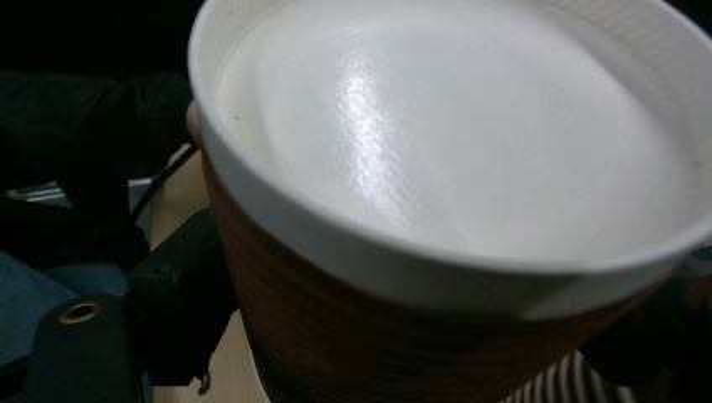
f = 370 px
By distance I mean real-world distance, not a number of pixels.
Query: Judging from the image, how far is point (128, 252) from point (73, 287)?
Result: 3.0 inches
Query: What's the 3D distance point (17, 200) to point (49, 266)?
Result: 3.3 inches
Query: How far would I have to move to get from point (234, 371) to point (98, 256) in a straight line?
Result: 9.6 inches
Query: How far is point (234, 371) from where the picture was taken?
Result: 14.8 inches
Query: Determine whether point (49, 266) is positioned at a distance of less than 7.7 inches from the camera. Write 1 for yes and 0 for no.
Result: 0
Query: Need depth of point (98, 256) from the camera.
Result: 18.1 inches
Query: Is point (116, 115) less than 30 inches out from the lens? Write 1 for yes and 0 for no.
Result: 1
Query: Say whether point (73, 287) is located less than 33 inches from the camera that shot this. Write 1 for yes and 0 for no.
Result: 1
